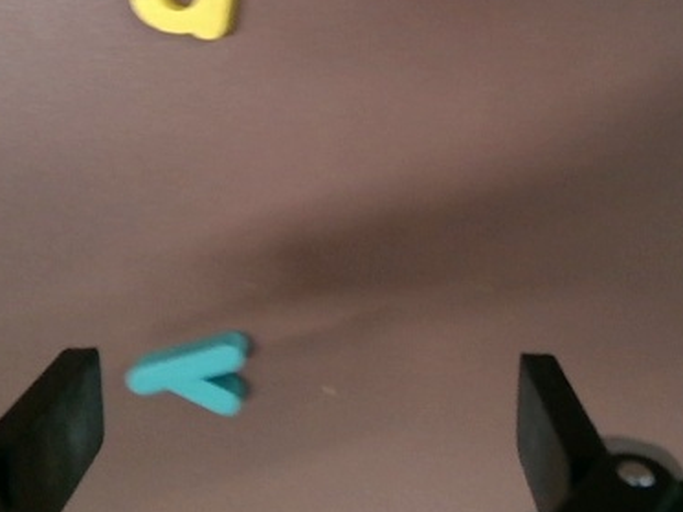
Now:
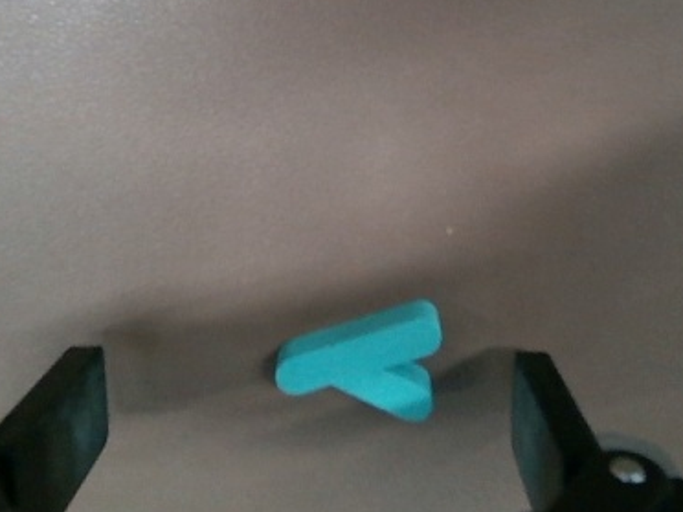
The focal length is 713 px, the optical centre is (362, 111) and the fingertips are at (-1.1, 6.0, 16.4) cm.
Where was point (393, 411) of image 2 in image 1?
[211, 409]
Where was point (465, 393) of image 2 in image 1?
[265, 397]
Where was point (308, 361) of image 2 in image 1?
[151, 372]
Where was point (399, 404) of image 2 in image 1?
[215, 404]
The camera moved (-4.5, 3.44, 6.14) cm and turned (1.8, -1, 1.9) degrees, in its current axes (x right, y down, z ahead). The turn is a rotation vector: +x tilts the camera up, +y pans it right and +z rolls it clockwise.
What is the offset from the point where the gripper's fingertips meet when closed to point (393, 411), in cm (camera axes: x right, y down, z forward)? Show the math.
Match in image 1: (211, 409)
Lens distortion: small
Without the rotation = (211, 409) rotated by (-1.8, 1, -1.9) degrees = (232, 439)
Disparity in x = 232 - 393 = -161 px
Pixels from centre = 232 - 362 = -130 px
Depth = (focal length × move right - pixels from centre × move ahead) / disparity = (713 × (-4.5) - (-130) × 6.14) / (-161) = (-3208.5 - (-798.2)) / (-161) = -2410.3 / (-161) = 15.0 cm
Right of the camera = (x - centre x) × depth / focal length = (393 - 362) × 15.0 / 713 = 0.7 cm
Down from the camera = (y - centre y) × depth / focal length = (411 - 111) × 15.0 / 713 = 6.3 cm
From the fingertips = (right, down, depth) - fingertips = (0.7, 6.3, 15.0) - (-1.1, 6.0, 16.4) = (1.8, 0.3, -1.4) cm
If I closed now, would that point be between the fingertips? yes
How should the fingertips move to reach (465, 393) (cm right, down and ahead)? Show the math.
Match in image 1: (265, 397)
Lens distortion: small
Without the rotation = (265, 397) rotated by (-1.8, 1, -1.9) degrees = (286, 426)
Disparity in x = 286 - 465 = -179 px
Pixels from centre = 286 - 362 = -76 px
Depth = (focal length × move right - pixels from centre × move ahead) / disparity = (713 × (-4.5) - (-76) × 6.14) / (-179) = (-3208.5 - (-466.64)) / (-179) = -2741.86 / (-179) = 15.3 cm
Right of the camera = (x - centre x) × depth / focal length = (465 - 362) × 15.3 / 713 = 2.2 cm
Down from the camera = (y - centre y) × depth / focal length = (393 - 111) × 15.3 / 713 = 6.1 cm
From the fingertips = (right, down, depth) - fingertips = (2.2, 6.1, 15.3) - (-1.1, 6.0, 16.4) = (3.3, 0.1, -1.1) cm
If I closed now, would that point be between the fingertips? maybe
